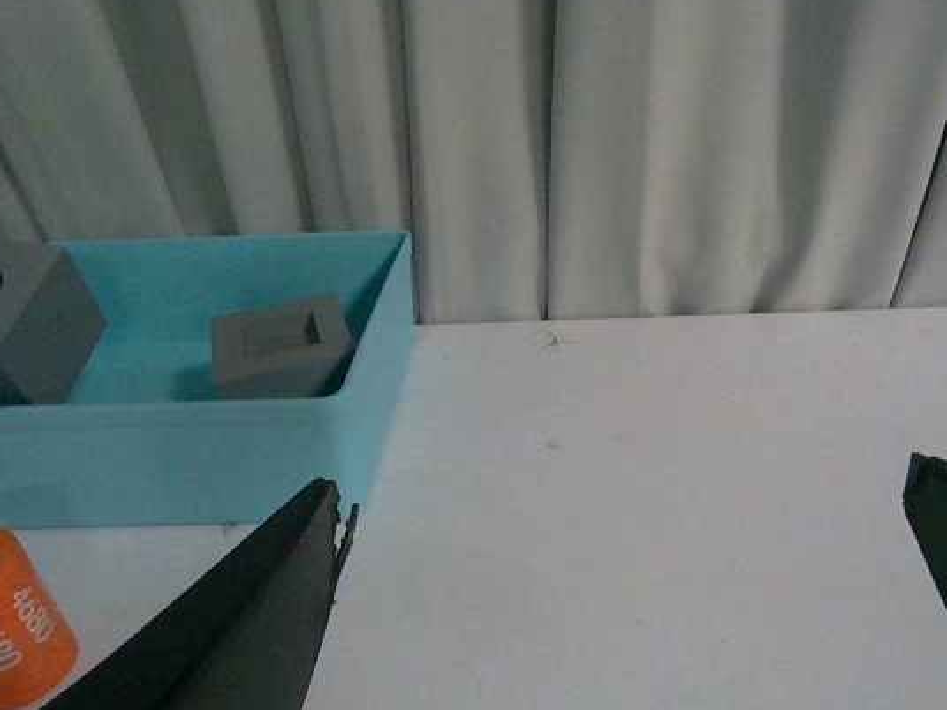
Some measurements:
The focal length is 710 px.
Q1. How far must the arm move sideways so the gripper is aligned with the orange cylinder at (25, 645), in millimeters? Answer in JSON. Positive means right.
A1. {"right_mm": -255}

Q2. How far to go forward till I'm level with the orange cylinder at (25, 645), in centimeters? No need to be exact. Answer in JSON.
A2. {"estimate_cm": 14}

